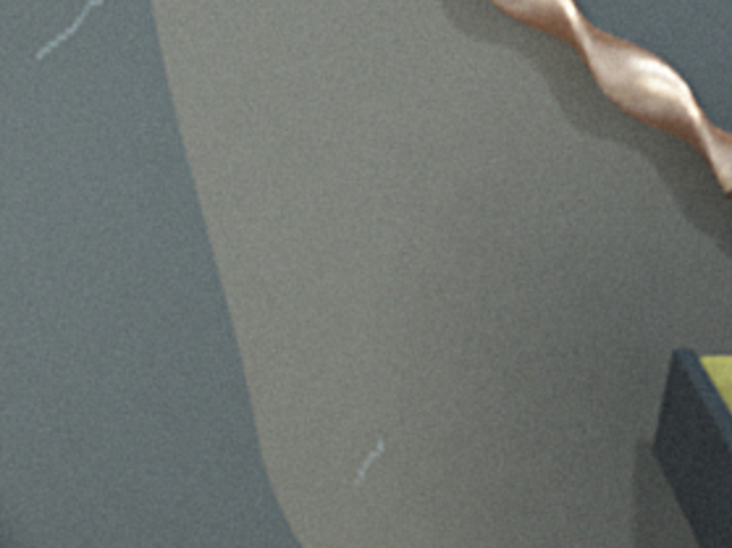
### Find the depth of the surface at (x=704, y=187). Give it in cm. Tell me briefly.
In this image, the depth of the surface at (x=704, y=187) is roughly 10.3 centimeters.

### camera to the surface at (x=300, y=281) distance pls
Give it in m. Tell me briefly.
The range from the camera to the surface at (x=300, y=281) is 0.102 meters.

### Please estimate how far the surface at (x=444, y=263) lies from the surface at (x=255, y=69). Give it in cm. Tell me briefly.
Taking depth into account, the surface at (x=444, y=263) and the surface at (x=255, y=69) are 2.1 centimeters apart.

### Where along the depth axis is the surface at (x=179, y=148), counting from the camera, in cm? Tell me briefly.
Looking through the camera, the surface at (x=179, y=148) is about 10.2 centimeters away.

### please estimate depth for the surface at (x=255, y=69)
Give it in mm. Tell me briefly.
In camera coordinates, the surface at (x=255, y=69) has a depth of 102 millimeters.

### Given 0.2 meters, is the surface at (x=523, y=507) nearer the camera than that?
Yes.

